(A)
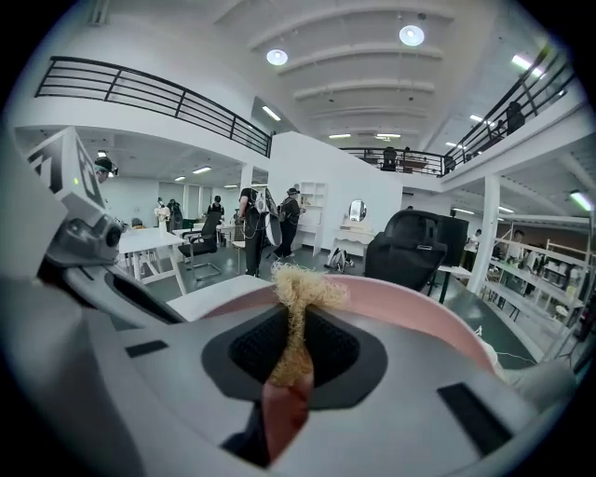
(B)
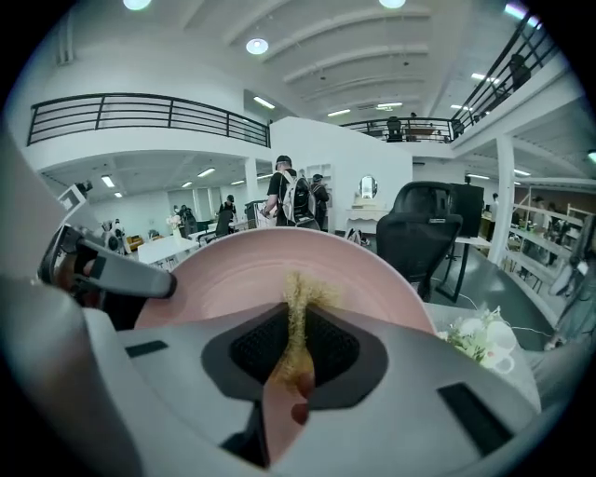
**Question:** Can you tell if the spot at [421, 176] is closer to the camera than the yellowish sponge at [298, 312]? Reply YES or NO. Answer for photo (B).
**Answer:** NO

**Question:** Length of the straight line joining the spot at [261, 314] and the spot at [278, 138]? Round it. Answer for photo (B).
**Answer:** 4.4 metres

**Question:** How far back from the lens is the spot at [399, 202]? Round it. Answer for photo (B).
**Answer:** 0.5 metres

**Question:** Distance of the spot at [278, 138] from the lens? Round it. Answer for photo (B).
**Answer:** 3.5 metres

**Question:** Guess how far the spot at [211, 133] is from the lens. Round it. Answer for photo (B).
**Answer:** 2.5 metres

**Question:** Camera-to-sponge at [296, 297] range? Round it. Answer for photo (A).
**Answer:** 0.1 metres

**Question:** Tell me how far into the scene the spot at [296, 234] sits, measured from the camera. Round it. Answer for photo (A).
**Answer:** 3.7 metres

